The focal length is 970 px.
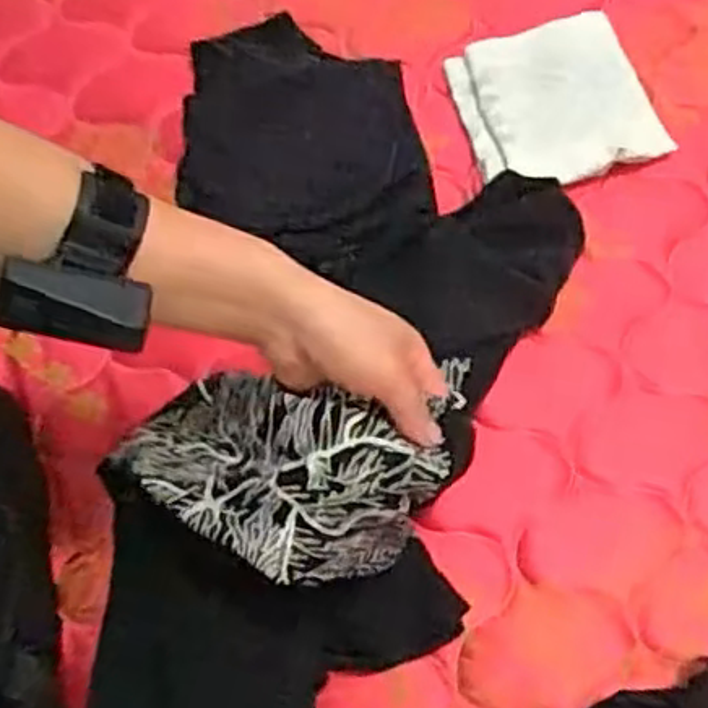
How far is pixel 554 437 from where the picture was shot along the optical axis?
0.728 meters

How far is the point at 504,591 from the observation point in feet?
2.207

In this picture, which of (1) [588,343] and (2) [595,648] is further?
(1) [588,343]

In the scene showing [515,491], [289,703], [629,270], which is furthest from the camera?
[629,270]

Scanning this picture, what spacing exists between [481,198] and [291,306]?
335 mm

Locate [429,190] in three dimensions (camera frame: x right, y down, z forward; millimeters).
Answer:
(63, -136, 811)

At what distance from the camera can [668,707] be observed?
0.618 m

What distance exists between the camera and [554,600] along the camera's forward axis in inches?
26.47

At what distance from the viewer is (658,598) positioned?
26.51 inches

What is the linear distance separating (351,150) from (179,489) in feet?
1.194

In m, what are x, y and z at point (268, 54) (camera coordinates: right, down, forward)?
(-0.076, -0.267, 0.869)

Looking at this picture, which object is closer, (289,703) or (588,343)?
(289,703)

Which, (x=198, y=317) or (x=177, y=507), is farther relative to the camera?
(x=177, y=507)

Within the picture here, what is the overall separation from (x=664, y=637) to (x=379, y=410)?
0.912 feet

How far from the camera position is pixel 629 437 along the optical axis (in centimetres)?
72.9

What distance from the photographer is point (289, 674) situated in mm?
641

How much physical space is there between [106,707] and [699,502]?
1.427 feet

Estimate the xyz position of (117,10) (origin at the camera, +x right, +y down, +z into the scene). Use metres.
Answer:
(-0.218, -0.316, 0.896)

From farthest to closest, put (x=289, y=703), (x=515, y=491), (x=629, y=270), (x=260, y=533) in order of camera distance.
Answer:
(x=629, y=270), (x=515, y=491), (x=289, y=703), (x=260, y=533)

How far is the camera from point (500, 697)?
2.094ft

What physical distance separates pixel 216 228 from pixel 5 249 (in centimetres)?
11.1

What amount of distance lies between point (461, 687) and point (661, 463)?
224mm

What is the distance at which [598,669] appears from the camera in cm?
64.4
